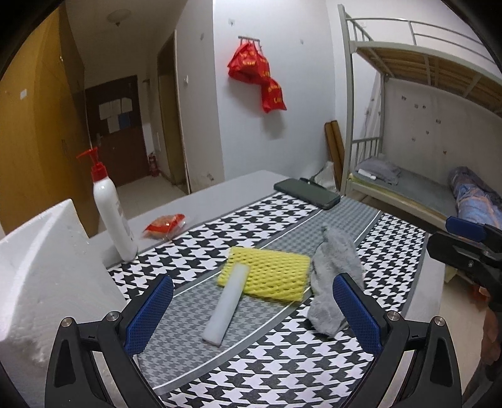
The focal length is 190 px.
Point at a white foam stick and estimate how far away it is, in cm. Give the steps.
Pixel: (226, 303)
Edge pixels: (218, 300), (236, 308)
Apparent span = sqrt((236 - 218)^2 + (308 - 300)^2) = 20 px
Real span: about 2.2 cm
Depth = focal length * real span / apparent span = 190 * 2.2 / 20 = 20.9 cm
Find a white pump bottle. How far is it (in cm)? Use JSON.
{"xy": [111, 210], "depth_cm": 23.8}
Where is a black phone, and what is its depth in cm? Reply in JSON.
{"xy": [307, 193], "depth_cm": 44.0}
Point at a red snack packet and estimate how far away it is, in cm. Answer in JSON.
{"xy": [165, 222], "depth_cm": 34.2}
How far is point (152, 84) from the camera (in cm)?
216.6
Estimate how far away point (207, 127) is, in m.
1.347
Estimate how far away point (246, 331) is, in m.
0.185
